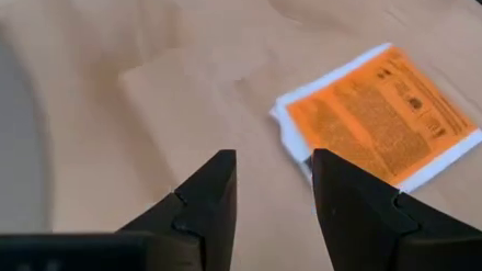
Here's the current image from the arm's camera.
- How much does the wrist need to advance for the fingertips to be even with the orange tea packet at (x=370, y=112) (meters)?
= 0.063
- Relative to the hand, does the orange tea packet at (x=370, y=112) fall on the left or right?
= right
